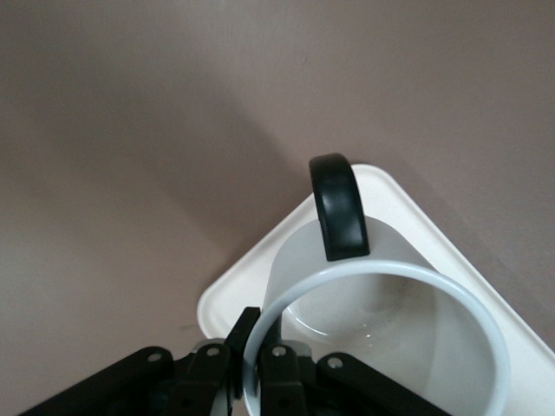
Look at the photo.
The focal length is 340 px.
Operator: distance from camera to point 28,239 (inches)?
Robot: 13.4
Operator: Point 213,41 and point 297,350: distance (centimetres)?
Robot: 26.8
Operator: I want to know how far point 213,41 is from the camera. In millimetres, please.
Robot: 291
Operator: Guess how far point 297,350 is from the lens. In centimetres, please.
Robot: 12.6
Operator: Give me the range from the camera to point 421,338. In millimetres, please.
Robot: 165
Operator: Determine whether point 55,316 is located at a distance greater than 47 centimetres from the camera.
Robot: Nope
